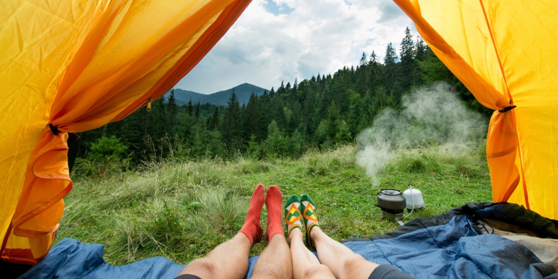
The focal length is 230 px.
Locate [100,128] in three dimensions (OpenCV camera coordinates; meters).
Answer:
(-16.41, -0.98, 21.61)

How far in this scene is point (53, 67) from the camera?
1.05 metres

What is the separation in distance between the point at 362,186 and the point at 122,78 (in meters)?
3.14

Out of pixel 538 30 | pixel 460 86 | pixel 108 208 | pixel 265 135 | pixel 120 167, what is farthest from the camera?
pixel 265 135

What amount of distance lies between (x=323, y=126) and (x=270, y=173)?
24027 millimetres

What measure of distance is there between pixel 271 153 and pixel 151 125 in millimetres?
24205

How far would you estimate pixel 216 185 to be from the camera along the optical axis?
3.23m

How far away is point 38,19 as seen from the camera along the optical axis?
992 millimetres

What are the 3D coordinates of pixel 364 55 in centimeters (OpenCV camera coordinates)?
(1590, -1570, 4381)

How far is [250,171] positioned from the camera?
480 centimetres

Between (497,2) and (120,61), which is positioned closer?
(120,61)

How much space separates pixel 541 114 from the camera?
1.52 metres

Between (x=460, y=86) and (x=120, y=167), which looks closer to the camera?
(x=120, y=167)

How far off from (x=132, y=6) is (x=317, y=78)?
65.3 metres

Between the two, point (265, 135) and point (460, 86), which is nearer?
point (460, 86)

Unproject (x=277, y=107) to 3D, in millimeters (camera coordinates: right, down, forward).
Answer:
(-327, -5473, 40344)

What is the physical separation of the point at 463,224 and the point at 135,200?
10.2ft

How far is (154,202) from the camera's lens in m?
2.32

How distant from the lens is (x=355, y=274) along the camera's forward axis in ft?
3.49

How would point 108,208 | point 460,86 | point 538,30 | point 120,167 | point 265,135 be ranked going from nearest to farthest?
point 538,30
point 108,208
point 120,167
point 460,86
point 265,135

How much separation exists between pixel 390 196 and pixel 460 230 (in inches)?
20.7

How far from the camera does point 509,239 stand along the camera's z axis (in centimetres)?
132

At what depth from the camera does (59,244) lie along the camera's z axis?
4.58 ft
